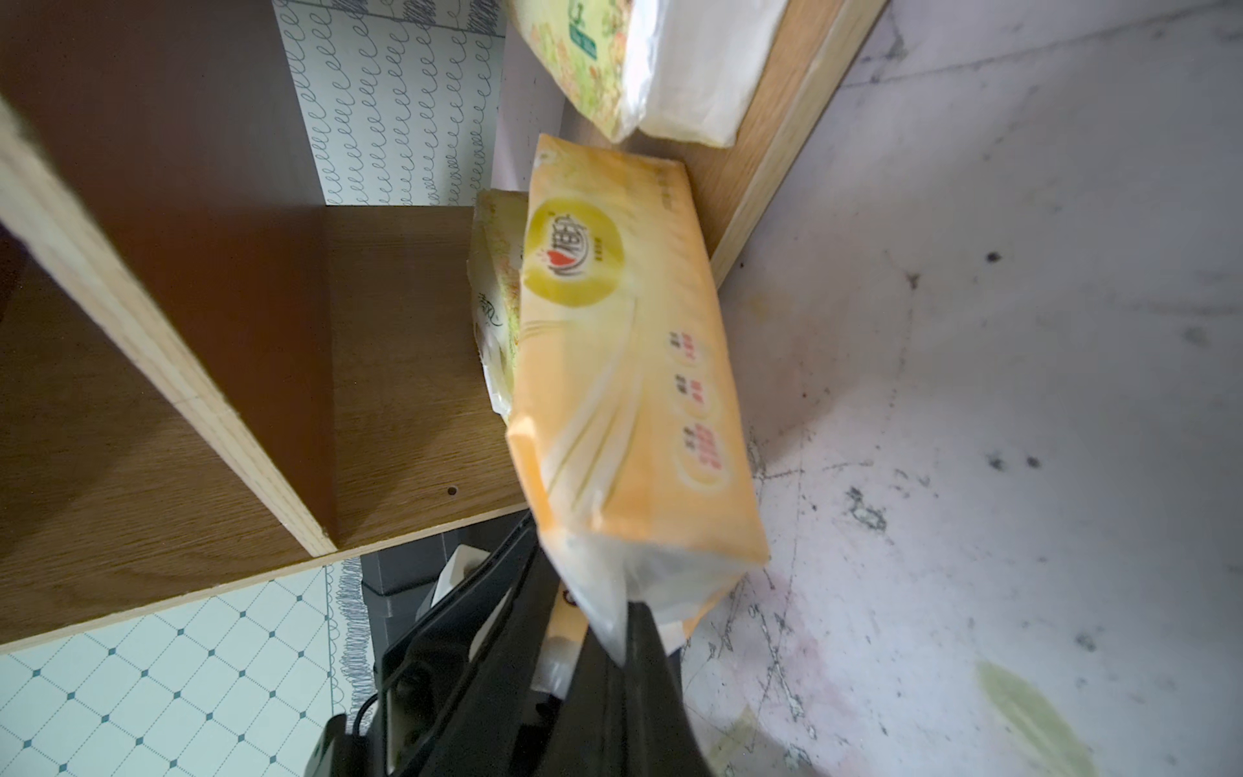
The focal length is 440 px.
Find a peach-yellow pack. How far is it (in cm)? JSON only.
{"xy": [628, 451], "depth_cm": 9.3}
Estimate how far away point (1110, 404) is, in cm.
8.0
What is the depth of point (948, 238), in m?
0.100
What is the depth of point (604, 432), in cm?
9.4
